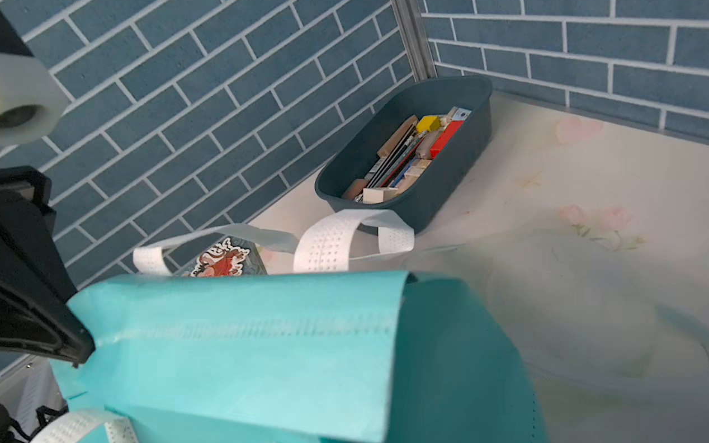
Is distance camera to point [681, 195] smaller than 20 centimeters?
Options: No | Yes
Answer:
No
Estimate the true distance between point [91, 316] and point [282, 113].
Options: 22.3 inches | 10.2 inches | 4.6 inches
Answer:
22.3 inches
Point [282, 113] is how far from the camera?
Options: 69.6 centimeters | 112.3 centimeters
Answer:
69.6 centimeters
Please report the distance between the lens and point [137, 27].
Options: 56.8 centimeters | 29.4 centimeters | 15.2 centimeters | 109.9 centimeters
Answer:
56.8 centimeters
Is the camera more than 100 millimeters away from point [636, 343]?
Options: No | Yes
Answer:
Yes
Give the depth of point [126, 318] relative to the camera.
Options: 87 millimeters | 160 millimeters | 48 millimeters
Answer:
160 millimeters
